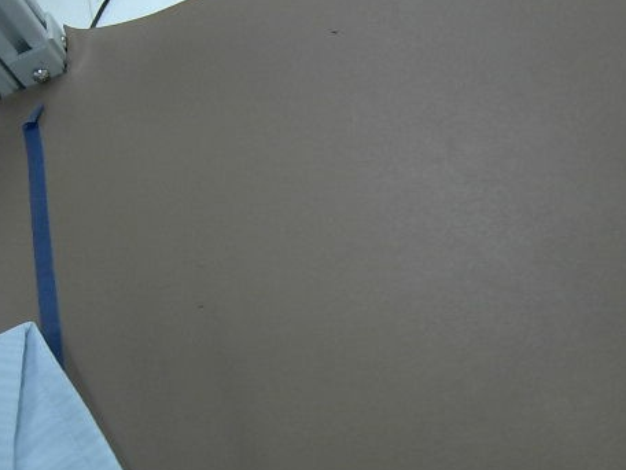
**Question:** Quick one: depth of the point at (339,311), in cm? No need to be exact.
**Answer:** approx. 27 cm

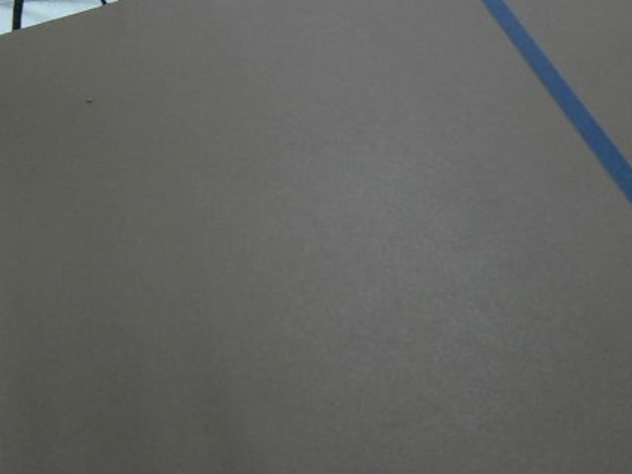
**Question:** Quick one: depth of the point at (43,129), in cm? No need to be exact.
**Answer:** approx. 34 cm

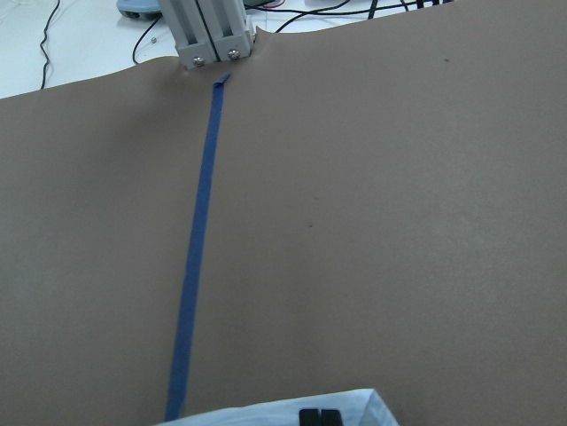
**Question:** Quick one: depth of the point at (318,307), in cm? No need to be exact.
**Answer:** approx. 22 cm

